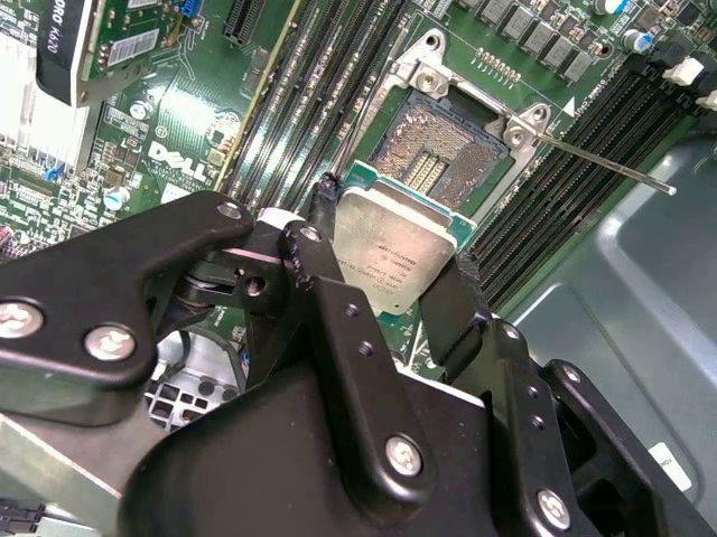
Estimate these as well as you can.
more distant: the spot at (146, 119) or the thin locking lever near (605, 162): The spot at (146, 119)
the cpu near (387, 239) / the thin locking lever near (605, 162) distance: 81 millimeters
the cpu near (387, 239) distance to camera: 149 millimeters
